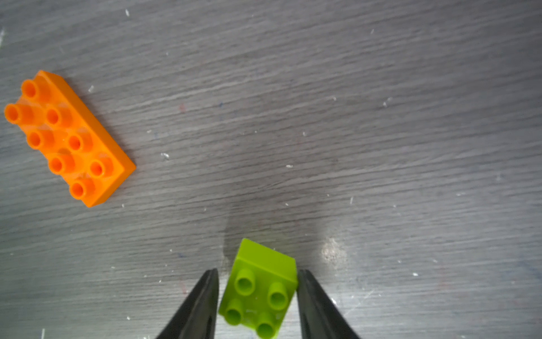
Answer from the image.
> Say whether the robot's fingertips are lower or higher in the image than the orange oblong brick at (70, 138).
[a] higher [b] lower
[b]
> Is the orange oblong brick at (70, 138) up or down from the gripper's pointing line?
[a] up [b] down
[a]
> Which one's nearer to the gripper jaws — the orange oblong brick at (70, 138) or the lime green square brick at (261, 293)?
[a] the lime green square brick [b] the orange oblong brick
[a]
